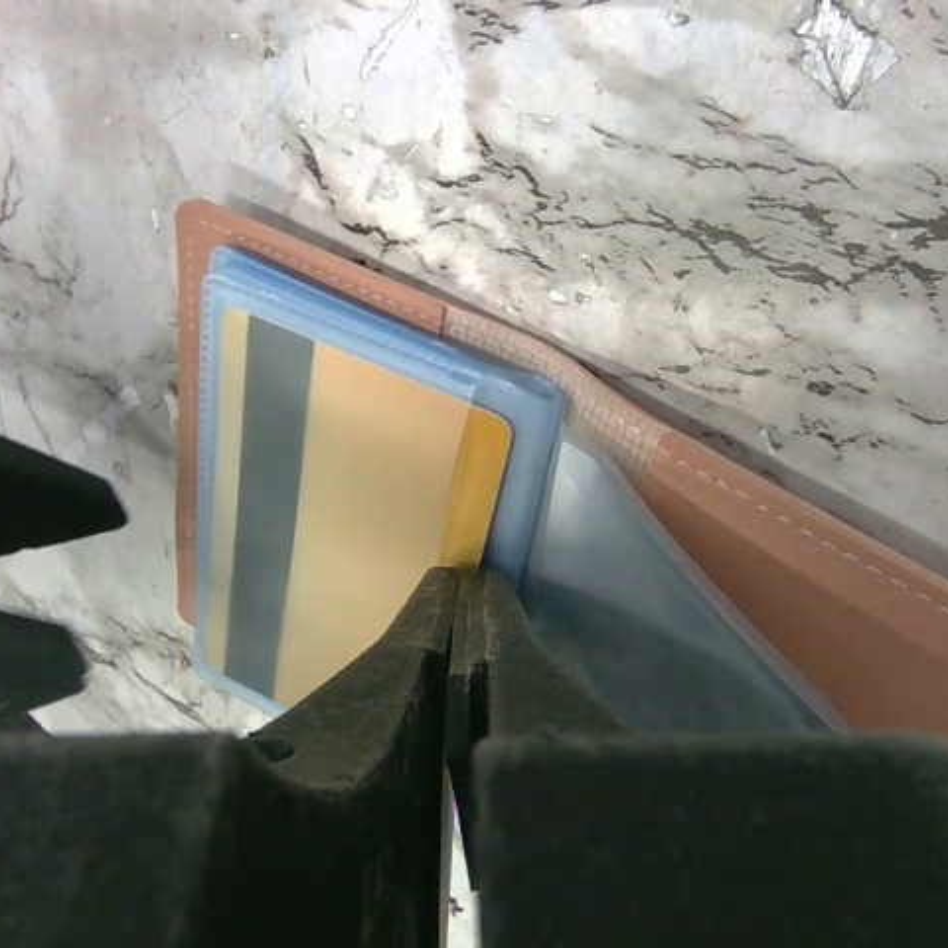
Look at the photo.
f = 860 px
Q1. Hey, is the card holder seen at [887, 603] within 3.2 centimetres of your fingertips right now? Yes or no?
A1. No

